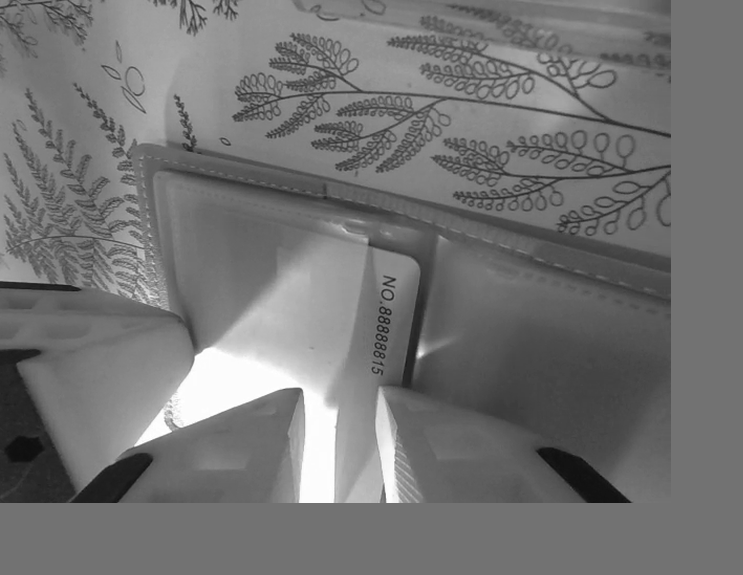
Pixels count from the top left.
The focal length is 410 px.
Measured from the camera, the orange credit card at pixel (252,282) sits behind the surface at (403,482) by 3.0 centimetres.
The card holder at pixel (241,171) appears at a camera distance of 9.6 centimetres.
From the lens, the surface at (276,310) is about 9.8 centimetres away.
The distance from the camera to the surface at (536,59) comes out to 6.3 centimetres.
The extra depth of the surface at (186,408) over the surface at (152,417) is 3.4 centimetres.
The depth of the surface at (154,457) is 6.2 centimetres.
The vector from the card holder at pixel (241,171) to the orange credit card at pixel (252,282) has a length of 2.7 centimetres.
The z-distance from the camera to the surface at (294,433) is 7.5 centimetres.
